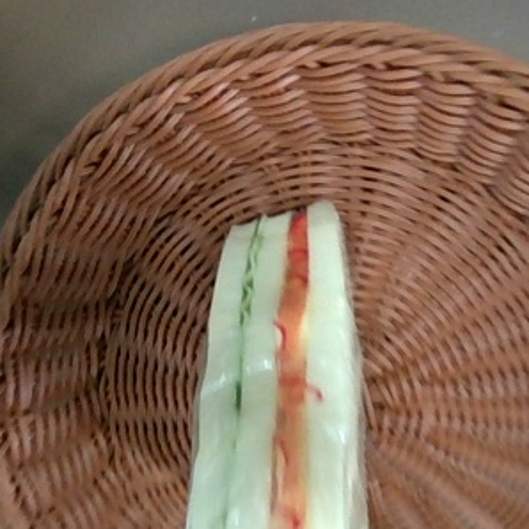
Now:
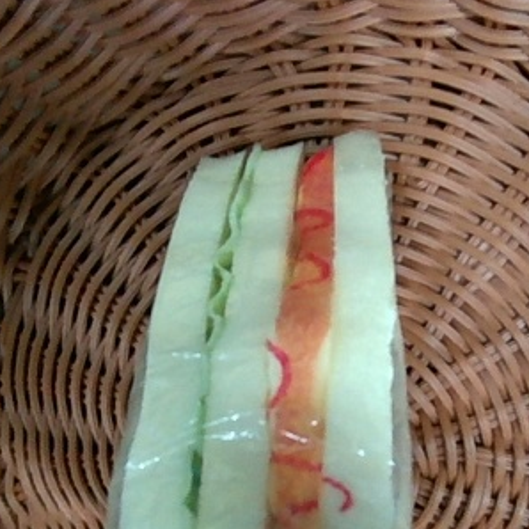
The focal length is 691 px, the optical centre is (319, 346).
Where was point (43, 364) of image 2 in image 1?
[136, 375]
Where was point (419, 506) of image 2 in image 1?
[391, 430]
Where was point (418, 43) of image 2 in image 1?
[350, 144]
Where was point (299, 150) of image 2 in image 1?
[288, 216]
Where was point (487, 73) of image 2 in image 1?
[393, 157]
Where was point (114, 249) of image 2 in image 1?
[177, 293]
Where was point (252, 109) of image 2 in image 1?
[255, 195]
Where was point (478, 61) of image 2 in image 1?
[387, 150]
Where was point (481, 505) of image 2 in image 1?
[429, 422]
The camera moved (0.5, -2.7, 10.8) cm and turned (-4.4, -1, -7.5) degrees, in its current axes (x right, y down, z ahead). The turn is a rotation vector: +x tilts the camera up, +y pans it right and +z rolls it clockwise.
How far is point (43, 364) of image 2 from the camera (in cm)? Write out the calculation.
Same point in image 1: (136, 375)
Lens distortion: small
Corrected for the turn = (136, 375) rotated by (4.4, 1, 7.5) degrees = (150, 299)
Disparity in x = 150 - 43 = 107 px
Pixels from centre = 150 - 319 = -169 px
Depth = (focal length * move right - pixels from centre * move ahead) / disparity = (691 * 0.5 - (-169) * 10.8) / 107 = (345.5 - (-1825.2)) / 107 = 2170.7 / 107 = 20.3 cm
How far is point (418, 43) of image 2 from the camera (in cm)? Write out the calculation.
Same point in image 1: (350, 144)
Lens distortion: small
Corrected for the turn = (350, 144) rotated by (4.4, 1, 7.5) degrees = (393, 92)
Disparity in y = 92 - 43 = 49 px
Pixels from centre = 92 - 346 = -254 px
Depth = (focal length * move down - pixels from centre * move ahead) / disparity = (691 * (-2.7) - (-254) * 10.8) / 49 = (-1865.7 - (-2743.2)) / 49 = 877.5 / 49 = 17.9 cm
